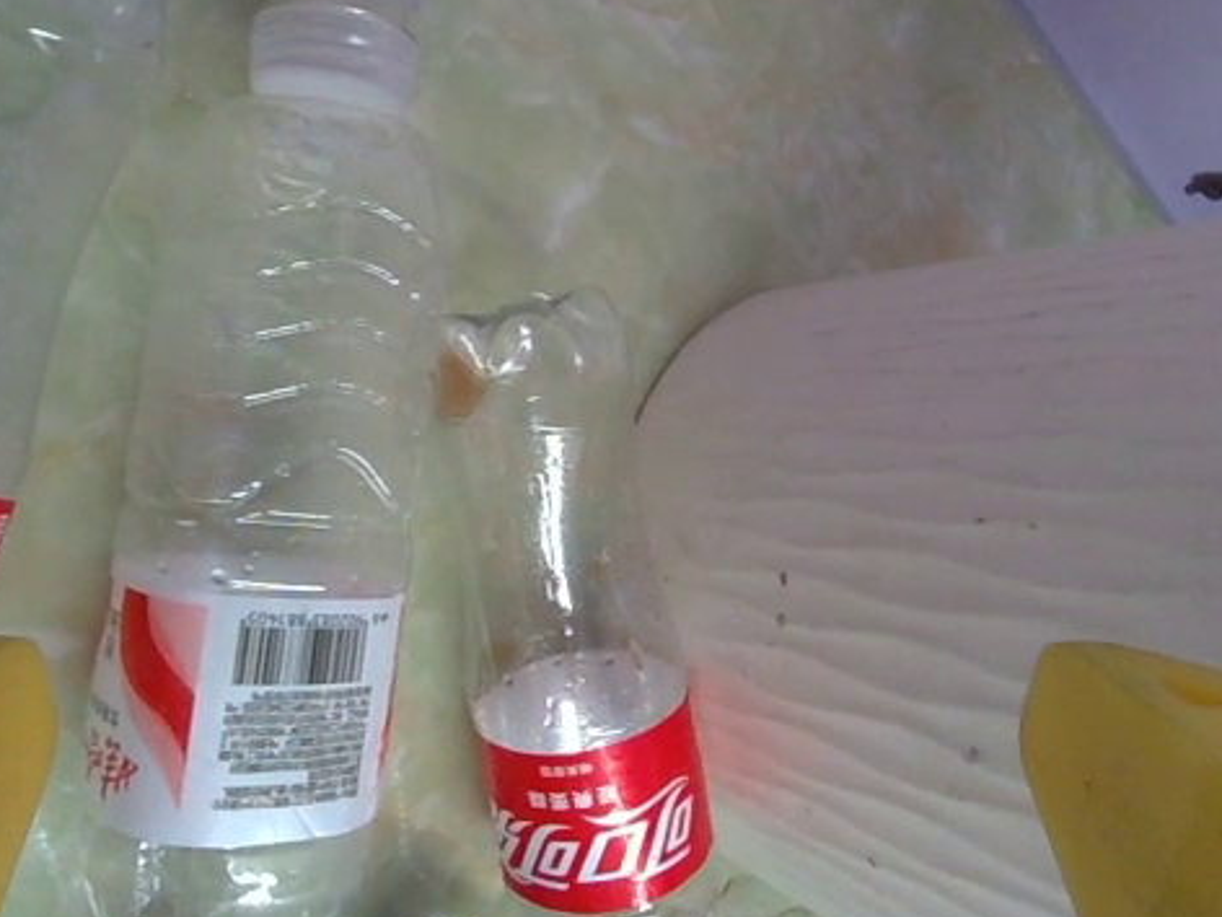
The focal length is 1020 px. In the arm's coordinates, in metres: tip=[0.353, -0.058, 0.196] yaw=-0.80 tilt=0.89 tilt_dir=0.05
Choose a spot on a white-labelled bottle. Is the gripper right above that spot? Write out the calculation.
White-labelled bottle: pixel (239, 711)
Spot straight below the gripper: (49, 498)
Gap right in the picture ~ 0.023 m
Gap up in the picture ~ -0.038 m
Picture right, in the arm's axes = (cos(yaw), sin(yaw)) = (cos(-0.80), sin(-0.80)) = (0.697, -0.717)
Picture up, in the arm's axes = (-sin(yaw), cos(yaw)) = (0.717, 0.697)
Move = gap right * picture right + gap up * picture up = 0.023 * (0.697, -0.717) + (-0.038) * (0.717, 0.697) = (-0.011, -0.043) m
New position = tip + move = (0.353, -0.058) + (-0.011, -0.043) = (0.342, -0.101) m
Length of the move = sqrt((-0.011)**2 + (-0.043)**2) = 0.044 m
Lined up (within 0.02 m)? 0.044 >= 0.02, so no
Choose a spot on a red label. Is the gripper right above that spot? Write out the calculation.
Red label: pixel (607, 830)
Spot straight below the gripper: (49, 498)
Gap right in the picture ~ 0.124 m
Gap up in the picture ~ -0.084 m
Picture right, in the arm's axes = (cos(yaw), sin(yaw)) = (cos(-0.80), sin(-0.80)) = (0.697, -0.717)
Picture up, in the arm's axes = (-sin(yaw), cos(yaw)) = (0.717, 0.697)
Move = gap right * picture right + gap up * picture up = 0.124 * (0.697, -0.717) + (-0.084) * (0.717, 0.697) = (0.026, -0.147) m
New position = tip + move = (0.353, -0.058) + (0.026, -0.147) = (0.379, -0.205) m
Length of the move = sqrt(0.026**2 + (-0.147)**2) = 0.149 m
Lined up (within 0.02 m)? 0.149 >= 0.02, so no
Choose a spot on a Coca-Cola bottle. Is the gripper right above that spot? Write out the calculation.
Coca-Cola bottle: pixel (578, 692)
Spot straight below the gripper: (49, 498)
Gap right in the picture ~ 0.126 m
Gap up in the picture ~ -0.053 m
Picture right, in the arm's axes = (cos(yaw), sin(yaw)) = (cos(-0.80), sin(-0.80)) = (0.697, -0.717)
Picture up, in the arm's axes = (-sin(yaw), cos(yaw)) = (0.717, 0.697)
Move = gap right * picture right + gap up * picture up = 0.126 * (0.697, -0.717) + (-0.053) * (0.717, 0.697) = (0.050, -0.127) m
New position = tip + move = (0.353, -0.058) + (0.050, -0.127) = (0.403, -0.185) m
Length of the move = sqrt(0.050**2 + (-0.127)**2) = 0.136 m
Lined up (within 0.02 m)? 0.136 >= 0.02, so no
